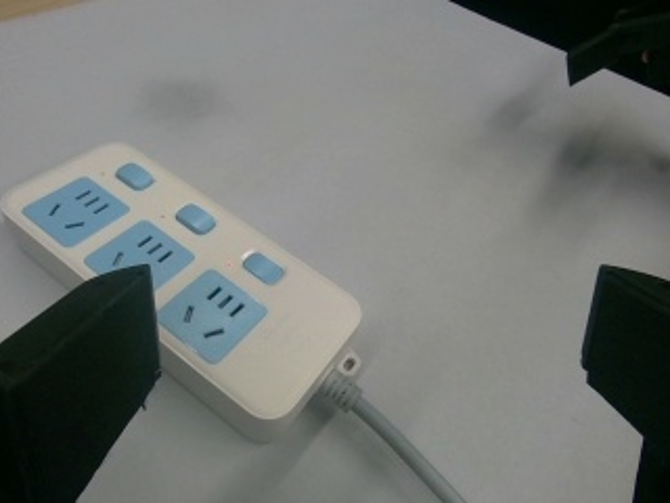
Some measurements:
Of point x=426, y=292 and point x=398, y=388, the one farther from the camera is point x=426, y=292.
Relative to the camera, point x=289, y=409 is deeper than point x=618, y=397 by 9 cm.
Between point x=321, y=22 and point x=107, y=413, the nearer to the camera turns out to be point x=107, y=413.
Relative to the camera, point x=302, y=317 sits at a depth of 20 cm.
